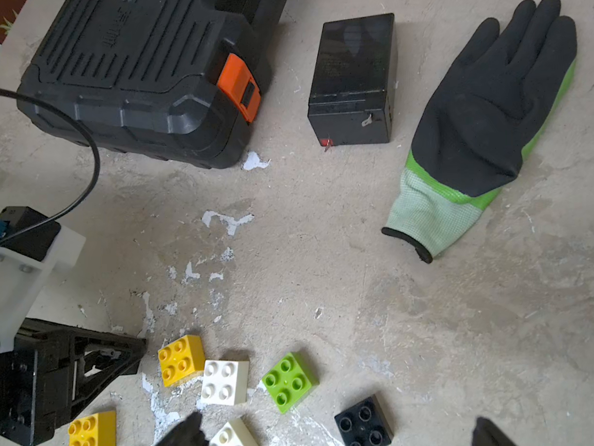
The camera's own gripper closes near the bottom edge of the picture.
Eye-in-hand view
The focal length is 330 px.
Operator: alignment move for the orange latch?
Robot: Left 3.6 inches / up 3.1 inches
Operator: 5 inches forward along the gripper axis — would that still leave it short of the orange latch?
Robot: Yep
